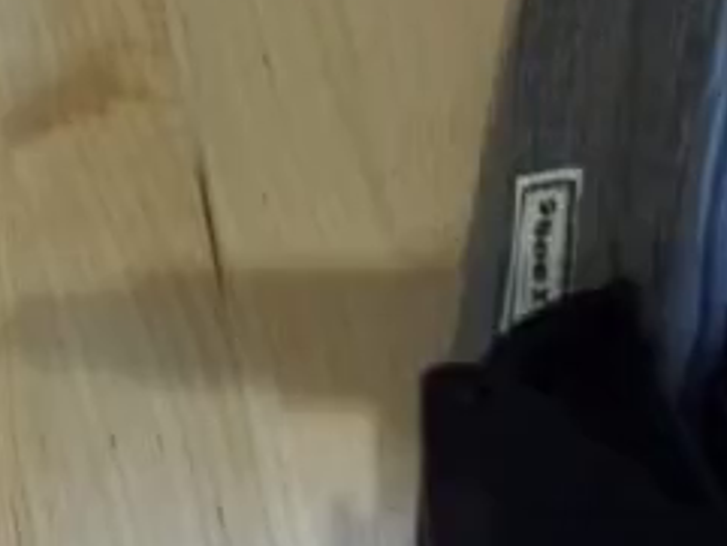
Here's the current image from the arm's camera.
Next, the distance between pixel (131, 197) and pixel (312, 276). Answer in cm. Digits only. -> 5.0
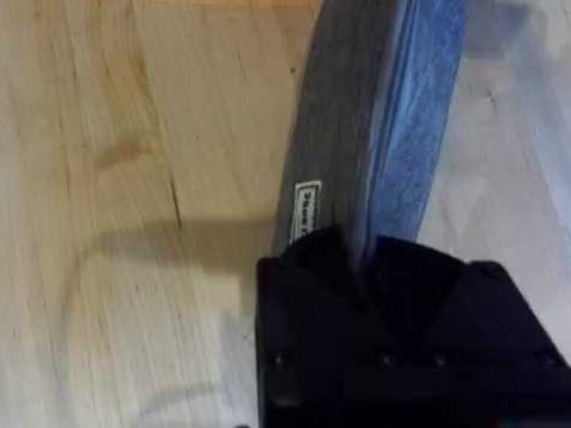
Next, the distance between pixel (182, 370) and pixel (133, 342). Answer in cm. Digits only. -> 3.4
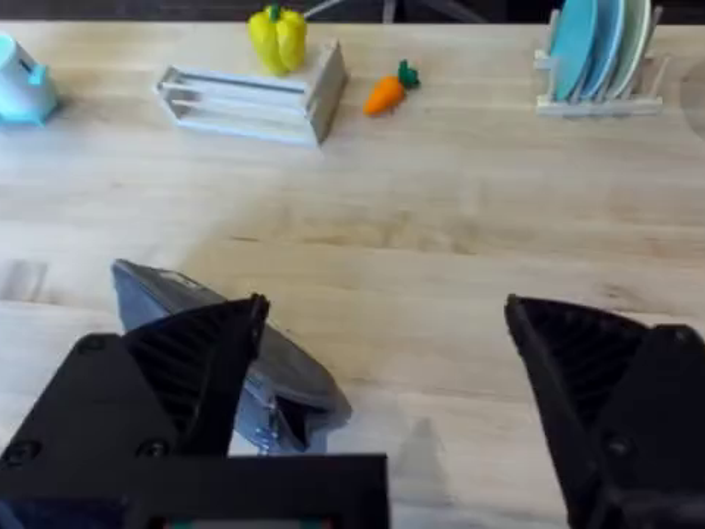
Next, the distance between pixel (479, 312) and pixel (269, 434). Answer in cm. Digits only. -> 21.3
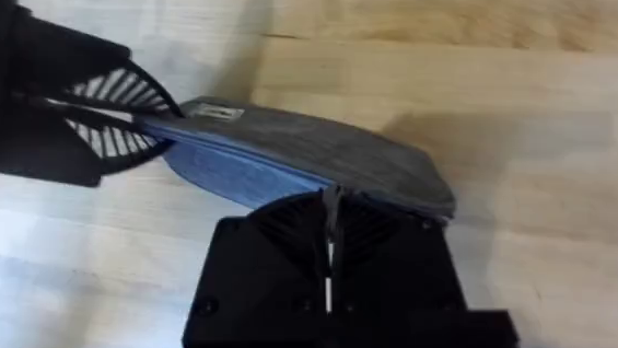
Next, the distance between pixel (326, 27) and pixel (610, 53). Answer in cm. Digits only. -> 21.2
